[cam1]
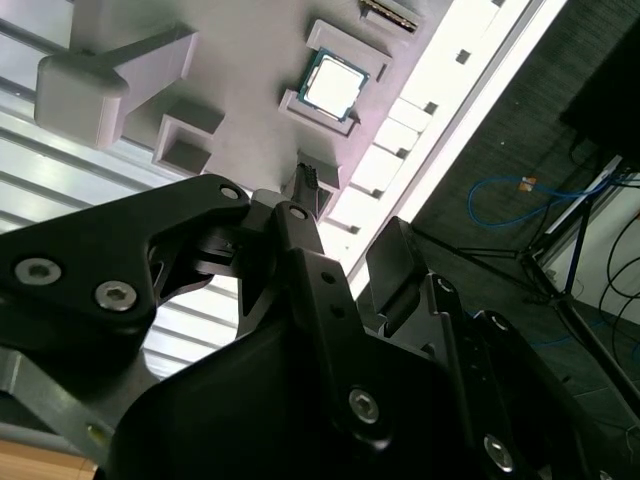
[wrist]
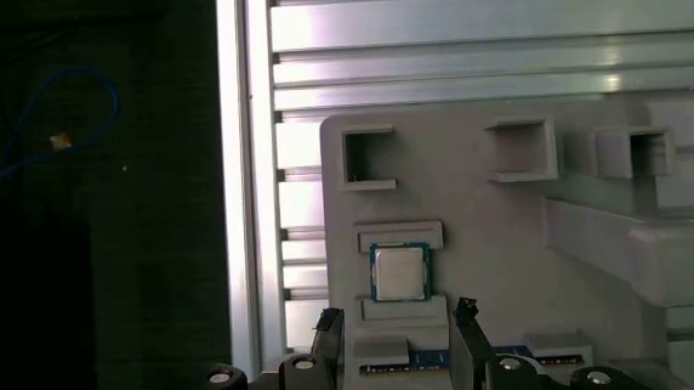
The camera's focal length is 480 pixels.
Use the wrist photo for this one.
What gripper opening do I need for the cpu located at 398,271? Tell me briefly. I'd say 36 mm.
